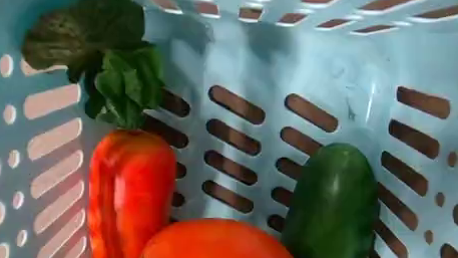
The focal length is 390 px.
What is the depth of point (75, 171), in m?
0.191
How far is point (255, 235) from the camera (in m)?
0.136
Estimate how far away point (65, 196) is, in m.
0.183
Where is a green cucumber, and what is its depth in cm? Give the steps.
Pixel: (330, 218)
Edge pixels: (286, 216), (372, 242)
Apparent size = sqrt((372 - 286)**2 + (242 - 216)**2) = 90 px
True size ~ 4.7 cm
Depth = focal length * true size / apparent size = 390 * 4.7 / 90 = 20.4 cm
